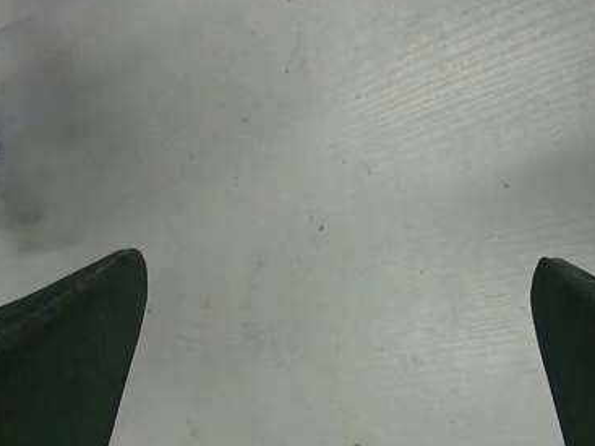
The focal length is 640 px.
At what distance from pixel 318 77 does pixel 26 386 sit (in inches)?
8.13

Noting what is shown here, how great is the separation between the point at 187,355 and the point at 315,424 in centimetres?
8.1

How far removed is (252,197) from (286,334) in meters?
0.070

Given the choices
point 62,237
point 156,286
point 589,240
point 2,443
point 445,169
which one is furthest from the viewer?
point 62,237

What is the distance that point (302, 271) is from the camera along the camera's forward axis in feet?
1.011

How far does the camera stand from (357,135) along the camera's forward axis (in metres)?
0.277

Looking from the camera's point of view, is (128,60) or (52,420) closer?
(52,420)

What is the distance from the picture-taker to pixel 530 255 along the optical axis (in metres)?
0.251

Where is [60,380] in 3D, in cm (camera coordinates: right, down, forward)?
(-4.0, 2.6, 11.2)

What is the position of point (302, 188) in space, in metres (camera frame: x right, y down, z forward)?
(0.003, -0.016, 0.298)

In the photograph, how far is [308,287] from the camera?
30.8 centimetres

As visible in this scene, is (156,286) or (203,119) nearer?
(203,119)

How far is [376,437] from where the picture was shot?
30.8 centimetres

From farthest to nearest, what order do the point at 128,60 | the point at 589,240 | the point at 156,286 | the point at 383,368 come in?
1. the point at 156,286
2. the point at 128,60
3. the point at 383,368
4. the point at 589,240

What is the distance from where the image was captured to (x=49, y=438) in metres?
0.109

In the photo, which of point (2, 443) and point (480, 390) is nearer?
point (2, 443)

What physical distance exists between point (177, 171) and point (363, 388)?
14.3cm

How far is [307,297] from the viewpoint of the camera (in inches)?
12.20

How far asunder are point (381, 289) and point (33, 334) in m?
0.203

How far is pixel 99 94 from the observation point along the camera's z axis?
13.68 inches

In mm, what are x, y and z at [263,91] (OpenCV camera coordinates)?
(-15, -61, 296)

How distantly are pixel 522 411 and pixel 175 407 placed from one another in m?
0.194

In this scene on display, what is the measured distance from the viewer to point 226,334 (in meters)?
0.340
